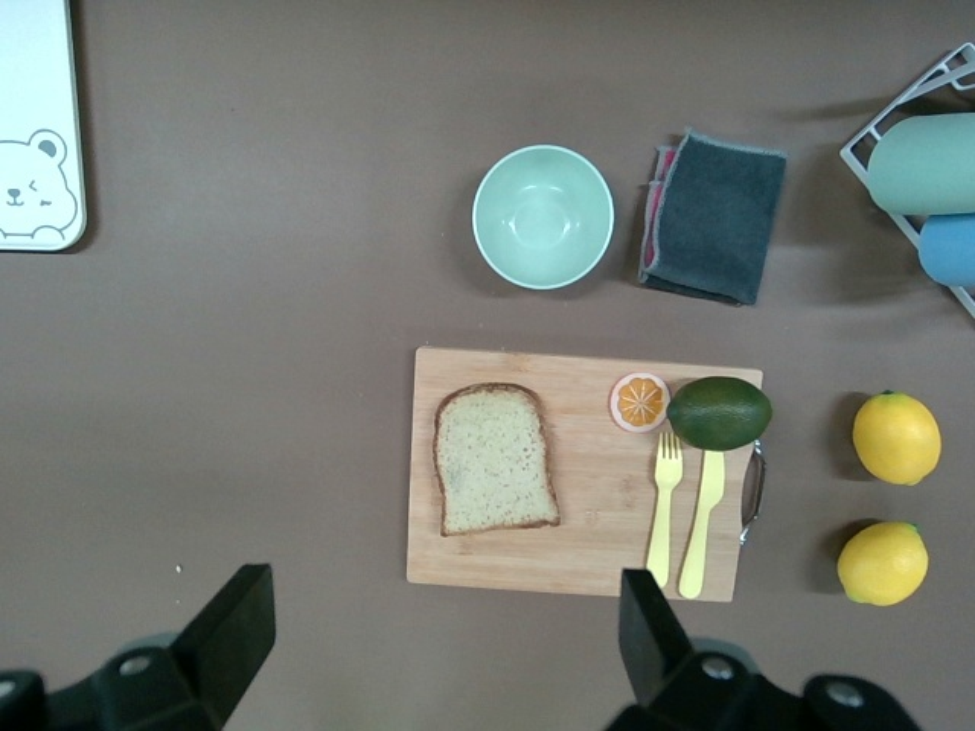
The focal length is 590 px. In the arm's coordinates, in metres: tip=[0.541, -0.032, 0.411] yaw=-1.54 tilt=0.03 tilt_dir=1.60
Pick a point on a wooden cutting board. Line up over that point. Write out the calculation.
Wooden cutting board: pixel (600, 463)
Spot straight below the gripper: (487, 381)
Error right in the picture: about 0.110 m
Error up in the picture: about -0.081 m
Picture right, in the arm's axes = (cos(yaw), sin(yaw)) = (cos(-1.54), sin(-1.54)) = (0.031, -1.000)
Picture up, in the arm's axes = (-sin(yaw), cos(yaw)) = (1.000, 0.031)
Move = error right * picture right + error up * picture up = 0.110 * (0.031, -1.000) + (-0.081) * (1.000, 0.031) = (-0.078, -0.113) m
Target = tip + move = (0.541, -0.032) + (-0.078, -0.113) = (0.463, -0.145) m
Distance to move = sqrt((-0.078)^2 + (-0.113)^2) = 0.137 m
Lined up already (within 0.02 m)? 0.137 >= 0.02, so no
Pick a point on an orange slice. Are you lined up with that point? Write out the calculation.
Orange slice: pixel (642, 396)
Spot straight below the gripper: (487, 381)
Error right in the picture: about 0.147 m
Error up in the picture: about -0.015 m
Picture right, in the arm's axes = (cos(yaw), sin(yaw)) = (cos(-1.54), sin(-1.54)) = (0.031, -1.000)
Picture up, in the arm's axes = (-sin(yaw), cos(yaw)) = (1.000, 0.031)
Move = error right * picture right + error up * picture up = 0.147 * (0.031, -1.000) + (-0.015) * (1.000, 0.031) = (-0.010, -0.147) m
Target = tip + move = (0.541, -0.032) + (-0.010, -0.147) = (0.531, -0.179) m
Distance to move = sqrt((-0.010)^2 + (-0.147)^2) = 0.147 m
Lined up (within 0.02 m)? 0.147 >= 0.02, so no
